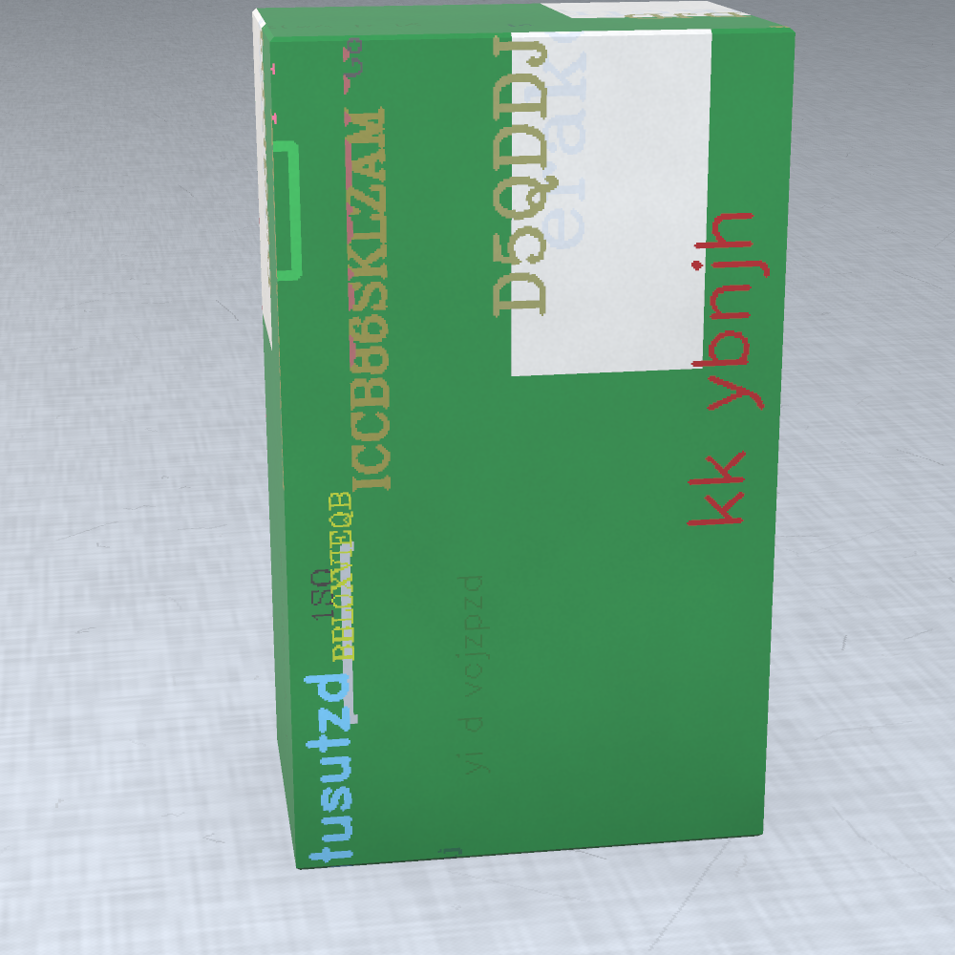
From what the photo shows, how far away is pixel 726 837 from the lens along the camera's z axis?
16.42 inches

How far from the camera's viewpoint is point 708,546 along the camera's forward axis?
39.8 cm

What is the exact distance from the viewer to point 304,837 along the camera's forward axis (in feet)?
1.323

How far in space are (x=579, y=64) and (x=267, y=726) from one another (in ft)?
0.575

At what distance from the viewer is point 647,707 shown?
1.332 feet

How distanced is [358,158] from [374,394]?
0.043 m

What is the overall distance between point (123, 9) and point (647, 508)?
1.979 m

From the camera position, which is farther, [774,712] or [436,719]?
[774,712]

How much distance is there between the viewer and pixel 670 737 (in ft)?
1.341

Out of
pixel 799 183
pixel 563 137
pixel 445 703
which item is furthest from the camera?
pixel 799 183

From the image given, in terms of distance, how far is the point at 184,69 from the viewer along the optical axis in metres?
1.713

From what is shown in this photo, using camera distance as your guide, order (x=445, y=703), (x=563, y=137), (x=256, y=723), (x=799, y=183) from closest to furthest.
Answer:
(x=563, y=137)
(x=445, y=703)
(x=256, y=723)
(x=799, y=183)

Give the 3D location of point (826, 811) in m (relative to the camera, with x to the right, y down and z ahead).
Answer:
(0.071, 0.068, 0.429)

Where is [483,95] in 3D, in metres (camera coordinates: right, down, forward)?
(0.001, -0.066, 0.367)

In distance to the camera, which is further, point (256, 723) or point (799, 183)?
point (799, 183)

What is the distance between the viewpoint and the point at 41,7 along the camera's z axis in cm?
229.0

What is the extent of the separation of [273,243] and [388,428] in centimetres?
3.9

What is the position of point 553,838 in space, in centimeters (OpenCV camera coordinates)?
(1.5, 7.0, 41.1)

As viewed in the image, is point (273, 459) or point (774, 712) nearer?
point (273, 459)

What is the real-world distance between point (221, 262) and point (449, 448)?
0.598 meters

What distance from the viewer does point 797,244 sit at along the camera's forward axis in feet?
3.277

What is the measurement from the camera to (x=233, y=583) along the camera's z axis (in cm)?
55.9

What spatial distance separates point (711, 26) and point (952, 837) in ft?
0.542
